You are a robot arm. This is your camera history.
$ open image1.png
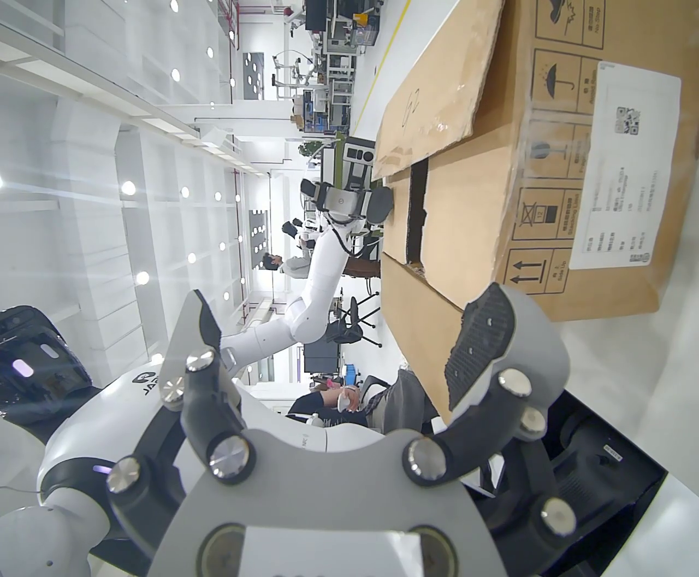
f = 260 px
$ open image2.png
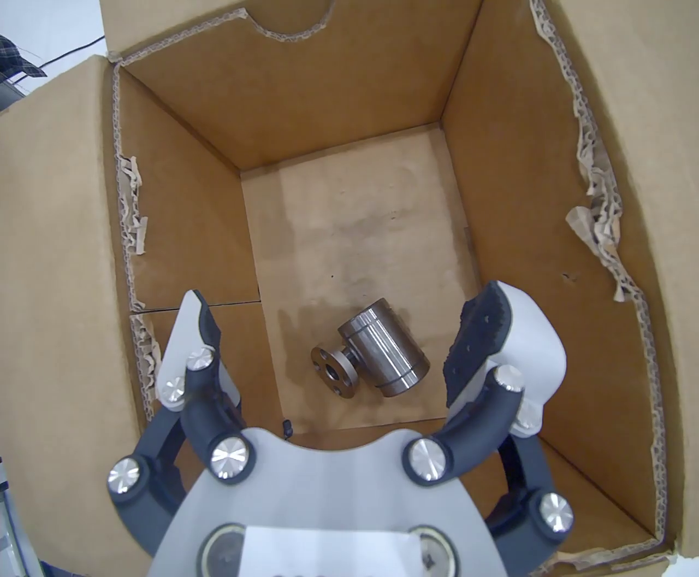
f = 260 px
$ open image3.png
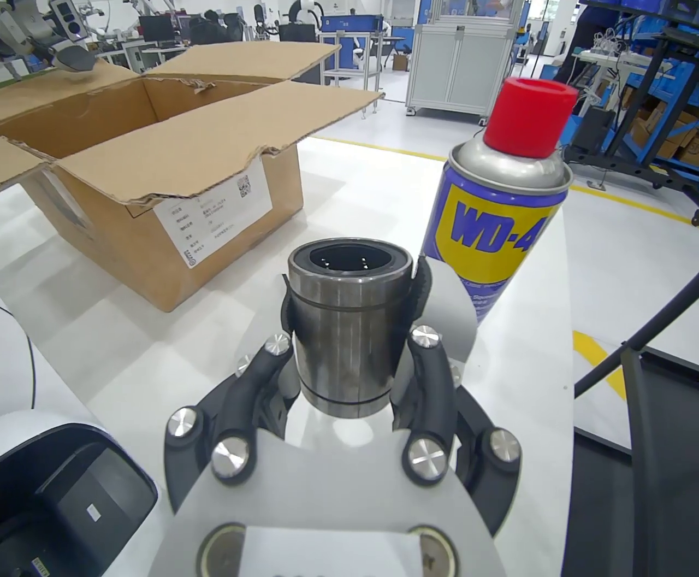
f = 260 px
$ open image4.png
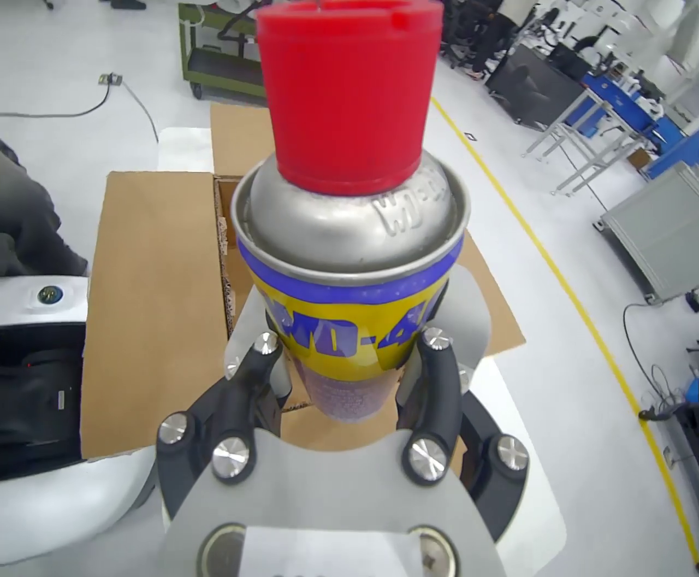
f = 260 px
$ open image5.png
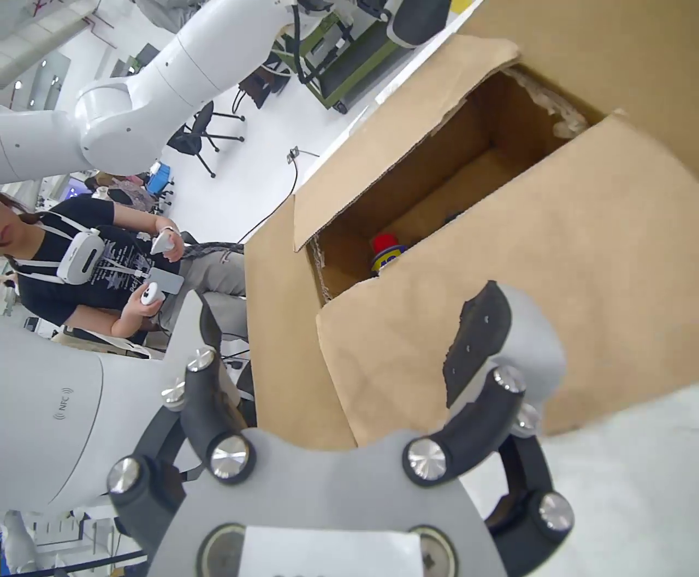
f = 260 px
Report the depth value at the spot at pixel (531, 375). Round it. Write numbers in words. Seven centimetres.
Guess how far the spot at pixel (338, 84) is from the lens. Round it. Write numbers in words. One hundred fifty centimetres.
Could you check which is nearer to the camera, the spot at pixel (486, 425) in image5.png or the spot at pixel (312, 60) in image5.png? The spot at pixel (486, 425) in image5.png.
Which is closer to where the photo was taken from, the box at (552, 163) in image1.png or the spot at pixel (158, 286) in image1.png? The box at (552, 163) in image1.png.
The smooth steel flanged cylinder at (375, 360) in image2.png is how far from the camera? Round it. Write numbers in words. Twenty-one centimetres.
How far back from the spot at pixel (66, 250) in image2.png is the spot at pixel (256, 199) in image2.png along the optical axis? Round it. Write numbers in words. Fifteen centimetres.
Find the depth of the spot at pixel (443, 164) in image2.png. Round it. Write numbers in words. Twenty-five centimetres.
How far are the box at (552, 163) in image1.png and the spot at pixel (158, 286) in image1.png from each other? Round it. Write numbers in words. Five hundred ninety-seven centimetres.
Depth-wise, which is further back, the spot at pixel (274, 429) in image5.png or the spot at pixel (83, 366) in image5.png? The spot at pixel (83, 366) in image5.png.
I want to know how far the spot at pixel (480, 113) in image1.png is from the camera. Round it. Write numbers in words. Sixteen centimetres.
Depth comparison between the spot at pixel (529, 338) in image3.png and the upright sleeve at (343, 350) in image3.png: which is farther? The spot at pixel (529, 338) in image3.png.
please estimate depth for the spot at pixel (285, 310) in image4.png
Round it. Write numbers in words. Eight centimetres.
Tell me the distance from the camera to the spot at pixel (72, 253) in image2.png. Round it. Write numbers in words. Thirteen centimetres.
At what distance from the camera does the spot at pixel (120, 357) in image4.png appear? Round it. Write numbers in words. Twenty-two centimetres.
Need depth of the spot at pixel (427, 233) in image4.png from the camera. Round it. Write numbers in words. Seven centimetres.
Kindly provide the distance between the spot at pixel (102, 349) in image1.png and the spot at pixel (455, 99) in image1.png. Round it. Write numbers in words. Five hundred fifty-three centimetres.
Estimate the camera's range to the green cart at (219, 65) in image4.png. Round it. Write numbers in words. One hundred forty-two centimetres.
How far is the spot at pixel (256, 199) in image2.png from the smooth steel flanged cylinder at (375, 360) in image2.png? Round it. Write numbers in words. Twenty centimetres.
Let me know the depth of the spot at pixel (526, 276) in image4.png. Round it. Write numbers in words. One hundred seventy-five centimetres.
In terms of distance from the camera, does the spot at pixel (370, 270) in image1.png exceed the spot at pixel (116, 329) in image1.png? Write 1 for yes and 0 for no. 0
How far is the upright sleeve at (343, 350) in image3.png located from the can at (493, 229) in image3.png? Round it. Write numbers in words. Ten centimetres.
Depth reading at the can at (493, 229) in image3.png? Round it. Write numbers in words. Thirteen centimetres.
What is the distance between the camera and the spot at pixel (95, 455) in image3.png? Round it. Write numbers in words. Forty-seven centimetres.
